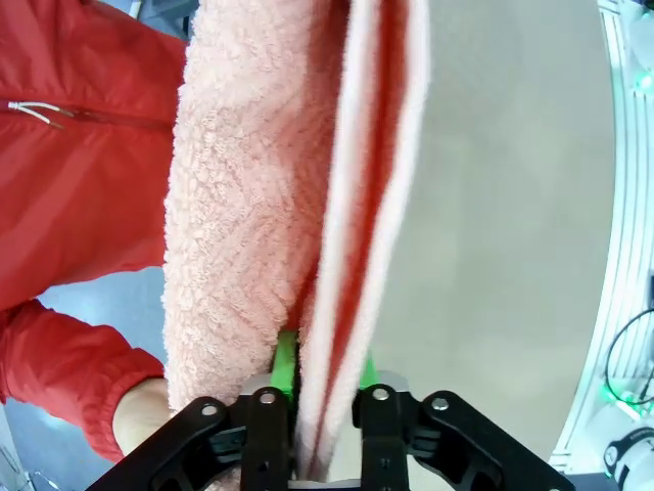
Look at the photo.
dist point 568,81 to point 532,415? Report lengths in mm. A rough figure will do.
525 millimetres.

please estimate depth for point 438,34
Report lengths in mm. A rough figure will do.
471 millimetres.

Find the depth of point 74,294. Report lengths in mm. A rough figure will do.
1749 millimetres.

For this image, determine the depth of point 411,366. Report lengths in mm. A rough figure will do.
523 millimetres.

